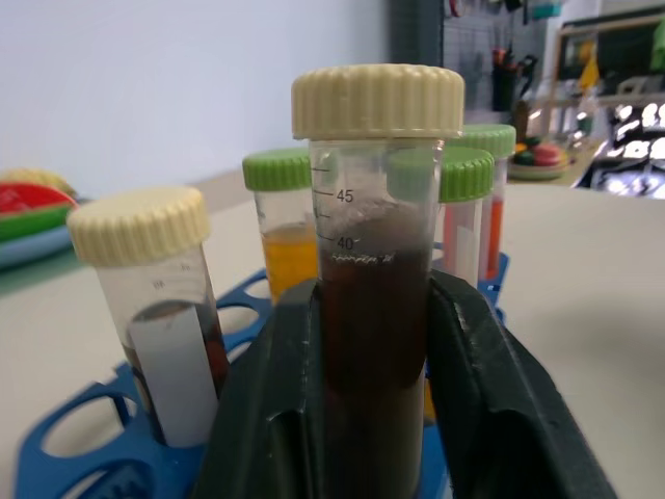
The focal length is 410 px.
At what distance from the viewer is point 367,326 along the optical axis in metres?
0.082

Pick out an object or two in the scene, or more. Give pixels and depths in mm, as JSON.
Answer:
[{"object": "cream cap", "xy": [377, 104], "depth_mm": 69}]

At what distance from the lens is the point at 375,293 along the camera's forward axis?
8.0 cm

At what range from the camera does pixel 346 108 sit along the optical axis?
0.070 m

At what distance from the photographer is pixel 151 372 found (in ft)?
0.409

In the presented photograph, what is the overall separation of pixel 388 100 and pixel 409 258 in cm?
2.9

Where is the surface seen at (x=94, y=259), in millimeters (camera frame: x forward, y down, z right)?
(109, 2, -64)

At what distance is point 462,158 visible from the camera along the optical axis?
141 mm

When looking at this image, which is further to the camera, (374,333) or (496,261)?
(496,261)

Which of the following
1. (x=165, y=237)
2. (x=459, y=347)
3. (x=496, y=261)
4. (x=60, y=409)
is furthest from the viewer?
(x=496, y=261)

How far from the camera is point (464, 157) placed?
142 mm

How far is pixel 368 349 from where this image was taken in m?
0.083

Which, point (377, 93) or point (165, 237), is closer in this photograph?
point (377, 93)

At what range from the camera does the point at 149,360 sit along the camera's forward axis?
12.3 cm

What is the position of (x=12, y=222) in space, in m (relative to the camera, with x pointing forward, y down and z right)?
(0.378, -0.025, -0.301)

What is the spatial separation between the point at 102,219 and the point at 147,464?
0.076 meters
